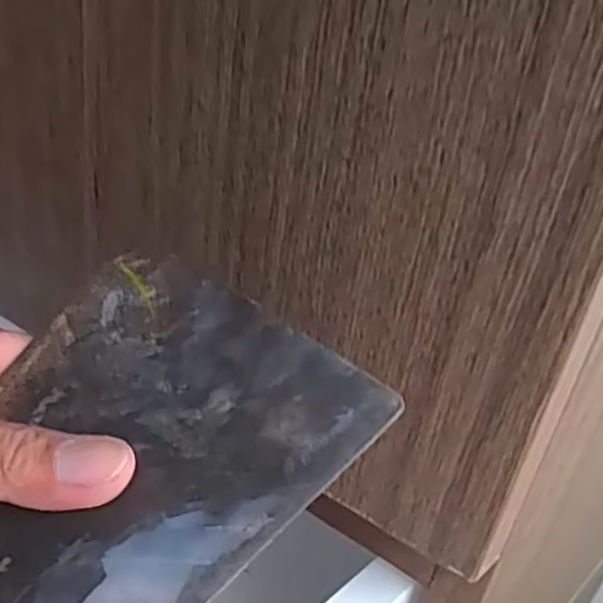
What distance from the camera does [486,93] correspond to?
19.5cm

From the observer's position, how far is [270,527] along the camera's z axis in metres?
0.180

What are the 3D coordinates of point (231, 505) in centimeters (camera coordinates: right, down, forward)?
(-1.9, 5.6, 18.4)

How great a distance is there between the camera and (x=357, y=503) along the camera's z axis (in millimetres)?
254

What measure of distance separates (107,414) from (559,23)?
0.146 meters

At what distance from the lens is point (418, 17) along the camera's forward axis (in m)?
0.201

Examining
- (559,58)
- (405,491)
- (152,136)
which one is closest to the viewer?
(559,58)

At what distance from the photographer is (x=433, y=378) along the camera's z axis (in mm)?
223

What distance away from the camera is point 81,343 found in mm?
213

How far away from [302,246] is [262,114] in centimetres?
4.2

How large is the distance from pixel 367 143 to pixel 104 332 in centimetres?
9.3

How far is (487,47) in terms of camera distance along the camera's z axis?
0.193 meters

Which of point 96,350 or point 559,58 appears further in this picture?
point 96,350

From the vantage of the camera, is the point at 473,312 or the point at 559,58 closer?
the point at 559,58

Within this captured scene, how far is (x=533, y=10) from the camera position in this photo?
0.184 m

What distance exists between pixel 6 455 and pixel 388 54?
0.147 meters

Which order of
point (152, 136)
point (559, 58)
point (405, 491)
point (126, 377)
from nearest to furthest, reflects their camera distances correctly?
1. point (559, 58)
2. point (126, 377)
3. point (405, 491)
4. point (152, 136)

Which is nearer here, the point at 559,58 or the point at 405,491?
the point at 559,58

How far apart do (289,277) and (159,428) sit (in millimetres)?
76

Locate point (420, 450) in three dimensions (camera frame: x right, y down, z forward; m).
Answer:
(0.038, 0.050, 0.232)

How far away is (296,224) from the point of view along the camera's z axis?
242 mm

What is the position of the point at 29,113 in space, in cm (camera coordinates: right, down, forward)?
(-12.1, -8.0, 32.3)
